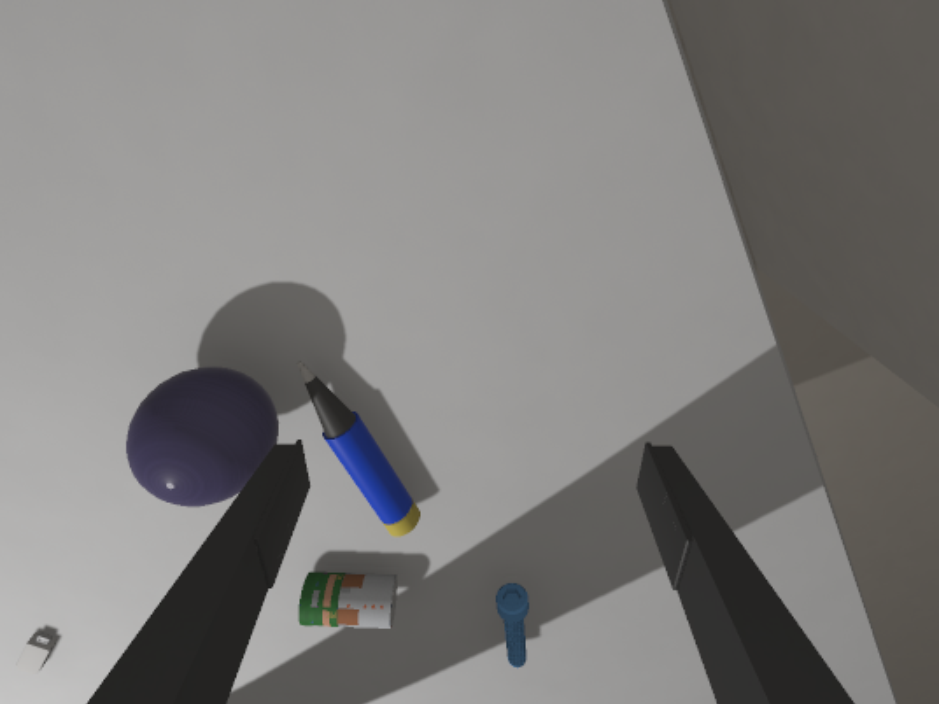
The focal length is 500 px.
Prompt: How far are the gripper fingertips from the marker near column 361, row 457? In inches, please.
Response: 5.7

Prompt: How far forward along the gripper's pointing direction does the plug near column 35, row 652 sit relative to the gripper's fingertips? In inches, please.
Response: 4.1

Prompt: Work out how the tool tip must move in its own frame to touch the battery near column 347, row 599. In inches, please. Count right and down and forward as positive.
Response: -2.7, 7.6, 3.6

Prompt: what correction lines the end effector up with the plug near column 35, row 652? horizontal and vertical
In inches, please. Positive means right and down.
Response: -10.9, 10.5

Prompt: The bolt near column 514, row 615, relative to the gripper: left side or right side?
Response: right

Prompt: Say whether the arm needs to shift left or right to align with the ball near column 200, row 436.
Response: left

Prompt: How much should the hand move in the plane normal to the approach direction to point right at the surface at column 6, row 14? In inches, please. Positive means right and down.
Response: -6.3, -3.4

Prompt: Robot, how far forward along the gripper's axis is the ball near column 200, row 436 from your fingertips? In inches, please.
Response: 2.6

